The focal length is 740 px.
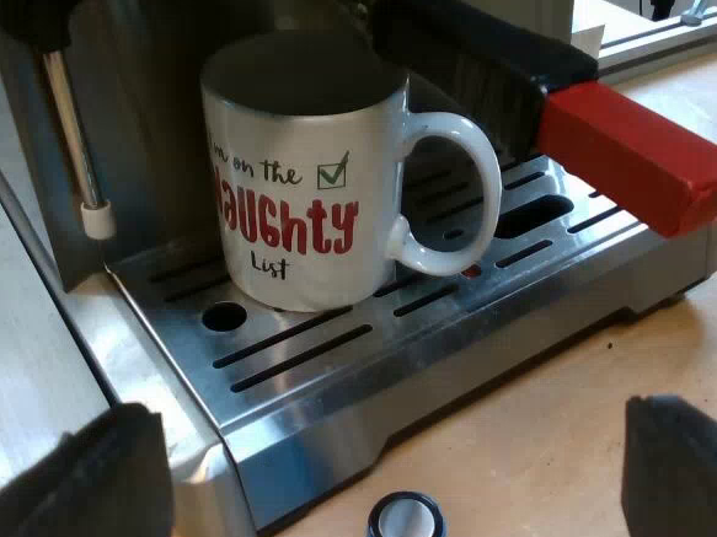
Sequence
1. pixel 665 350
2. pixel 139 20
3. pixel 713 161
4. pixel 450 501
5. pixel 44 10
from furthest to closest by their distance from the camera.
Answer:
pixel 665 350
pixel 450 501
pixel 139 20
pixel 44 10
pixel 713 161

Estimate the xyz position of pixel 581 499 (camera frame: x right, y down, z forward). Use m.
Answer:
(0.095, 0.099, 0.315)

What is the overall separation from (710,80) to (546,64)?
20.62 inches

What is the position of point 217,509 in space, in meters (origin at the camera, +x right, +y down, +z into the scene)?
(-0.051, 0.087, 0.269)

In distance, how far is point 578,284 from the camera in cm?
35.1

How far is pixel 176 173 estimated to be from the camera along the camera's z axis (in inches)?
13.18

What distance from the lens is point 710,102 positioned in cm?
60.4

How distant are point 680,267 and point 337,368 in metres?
0.207

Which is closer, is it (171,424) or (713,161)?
(713,161)

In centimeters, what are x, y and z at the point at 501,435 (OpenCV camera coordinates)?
(6.6, 7.7, 34.0)

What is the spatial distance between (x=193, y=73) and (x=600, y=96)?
185mm

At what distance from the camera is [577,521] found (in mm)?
307

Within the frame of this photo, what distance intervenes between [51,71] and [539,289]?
0.221 m

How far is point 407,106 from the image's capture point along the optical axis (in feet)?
0.963

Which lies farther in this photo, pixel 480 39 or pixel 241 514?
pixel 241 514

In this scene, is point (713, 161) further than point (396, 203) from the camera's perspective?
No

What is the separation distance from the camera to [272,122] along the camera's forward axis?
268mm

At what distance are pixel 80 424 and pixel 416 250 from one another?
0.490 feet

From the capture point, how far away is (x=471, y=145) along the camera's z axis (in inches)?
11.28

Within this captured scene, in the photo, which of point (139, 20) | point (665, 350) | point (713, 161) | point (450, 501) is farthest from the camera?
point (665, 350)

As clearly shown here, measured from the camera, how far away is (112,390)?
0.291m

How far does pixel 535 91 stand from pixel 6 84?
0.664 ft

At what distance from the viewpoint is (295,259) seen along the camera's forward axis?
0.303 meters
